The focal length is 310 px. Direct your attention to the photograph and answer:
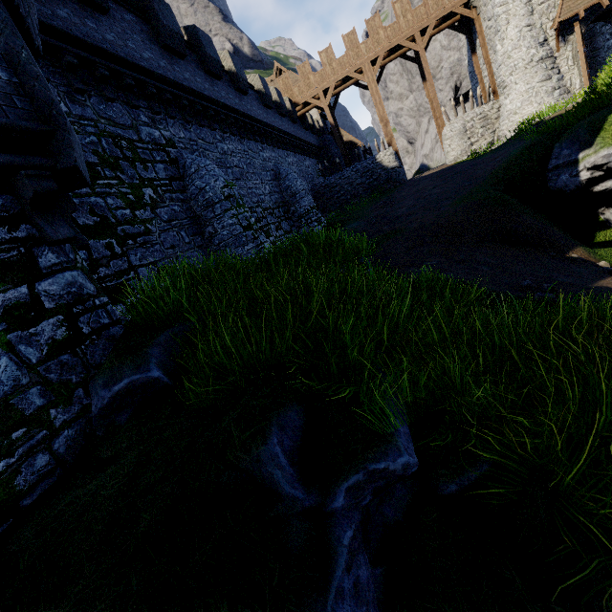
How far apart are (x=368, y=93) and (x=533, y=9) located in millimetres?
71843

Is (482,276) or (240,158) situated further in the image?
(240,158)

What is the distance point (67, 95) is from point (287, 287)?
890cm

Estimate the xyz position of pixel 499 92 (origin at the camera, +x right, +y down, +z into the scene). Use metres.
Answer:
(14.22, -15.69, 22.47)

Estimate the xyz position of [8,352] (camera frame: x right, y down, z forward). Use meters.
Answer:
(-3.22, 0.50, 3.31)

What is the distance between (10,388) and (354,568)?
148 inches

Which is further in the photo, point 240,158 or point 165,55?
point 240,158

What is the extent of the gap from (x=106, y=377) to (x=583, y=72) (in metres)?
27.9

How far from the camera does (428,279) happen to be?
20.6 feet

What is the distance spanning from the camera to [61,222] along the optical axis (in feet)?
13.4

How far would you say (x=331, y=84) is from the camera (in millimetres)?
25375

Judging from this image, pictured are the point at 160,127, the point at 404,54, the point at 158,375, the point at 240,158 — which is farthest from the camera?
the point at 404,54

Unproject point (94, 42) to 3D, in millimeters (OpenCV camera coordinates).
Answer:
(-6046, -7520, 8734)

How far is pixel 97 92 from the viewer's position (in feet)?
29.6

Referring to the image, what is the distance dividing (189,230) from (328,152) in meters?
29.1

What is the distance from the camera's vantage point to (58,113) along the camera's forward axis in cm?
395

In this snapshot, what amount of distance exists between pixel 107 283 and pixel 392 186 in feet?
79.4

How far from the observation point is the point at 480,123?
23.1 meters

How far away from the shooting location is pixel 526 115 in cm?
1998

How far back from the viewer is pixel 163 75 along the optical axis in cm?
1127

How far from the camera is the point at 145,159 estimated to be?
32.8 feet

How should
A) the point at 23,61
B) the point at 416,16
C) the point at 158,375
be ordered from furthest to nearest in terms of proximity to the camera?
1. the point at 416,16
2. the point at 23,61
3. the point at 158,375

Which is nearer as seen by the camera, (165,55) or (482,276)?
(482,276)
